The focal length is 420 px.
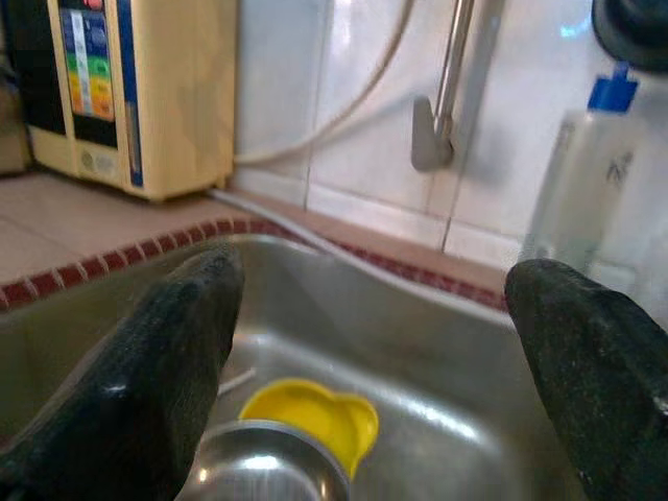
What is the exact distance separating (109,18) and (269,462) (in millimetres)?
432

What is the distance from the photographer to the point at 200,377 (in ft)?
0.236

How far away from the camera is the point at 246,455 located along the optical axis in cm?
33.8

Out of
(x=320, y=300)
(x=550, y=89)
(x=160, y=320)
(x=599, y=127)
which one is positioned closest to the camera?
(x=160, y=320)

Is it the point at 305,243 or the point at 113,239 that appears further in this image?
the point at 305,243

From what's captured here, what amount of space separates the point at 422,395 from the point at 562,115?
307 millimetres

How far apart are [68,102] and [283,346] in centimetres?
36.3

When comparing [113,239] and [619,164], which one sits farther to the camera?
[113,239]

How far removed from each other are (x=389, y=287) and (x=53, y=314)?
290 millimetres

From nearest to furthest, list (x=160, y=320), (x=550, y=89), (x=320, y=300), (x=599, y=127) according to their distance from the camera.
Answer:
(x=160, y=320) < (x=599, y=127) < (x=550, y=89) < (x=320, y=300)

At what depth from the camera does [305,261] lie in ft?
1.516

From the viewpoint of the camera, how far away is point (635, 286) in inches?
14.53

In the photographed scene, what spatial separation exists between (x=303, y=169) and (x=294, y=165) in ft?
0.043

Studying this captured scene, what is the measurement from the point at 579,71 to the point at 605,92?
0.058 metres

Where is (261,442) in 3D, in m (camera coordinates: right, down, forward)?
(-0.057, 0.160, 0.340)

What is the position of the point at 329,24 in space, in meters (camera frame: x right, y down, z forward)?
(-0.003, -0.251, 0.474)

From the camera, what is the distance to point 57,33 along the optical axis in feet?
1.445

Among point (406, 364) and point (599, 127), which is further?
point (406, 364)

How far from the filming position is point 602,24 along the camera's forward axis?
1.162 feet

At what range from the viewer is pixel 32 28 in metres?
0.457

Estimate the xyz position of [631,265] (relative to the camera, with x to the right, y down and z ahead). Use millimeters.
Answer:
(290, 20, 401)

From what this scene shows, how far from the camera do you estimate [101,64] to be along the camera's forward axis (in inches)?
16.75

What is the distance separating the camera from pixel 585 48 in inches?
14.61
